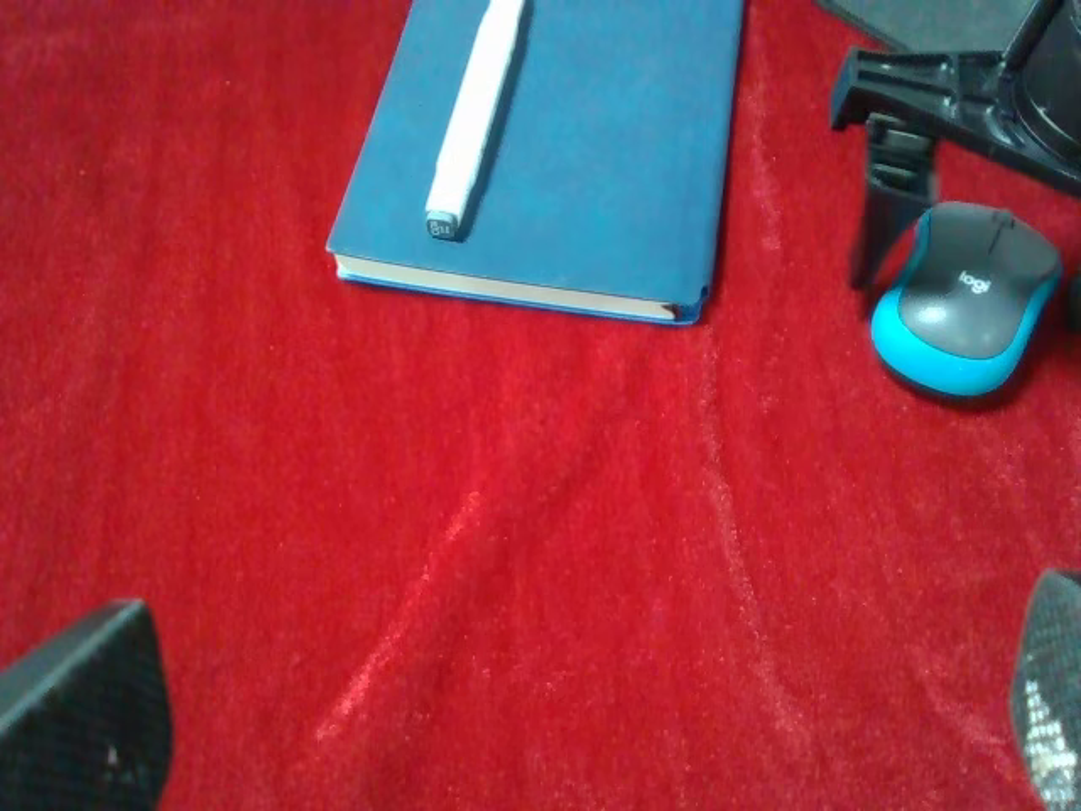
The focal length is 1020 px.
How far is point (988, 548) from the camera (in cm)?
37.0
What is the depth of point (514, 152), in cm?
45.0
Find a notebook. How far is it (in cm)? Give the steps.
Location: (595, 215)
Opposite edges: (370, 124), (724, 164)
Span in the image = sqrt((724 - 370)**2 + (164 - 124)**2) = 356 px
Physical span ~ 15.7 cm
Depth = focal length * physical span / span in the image = 1020 * 15.7 / 356 = 45.0 cm
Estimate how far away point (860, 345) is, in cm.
41.5
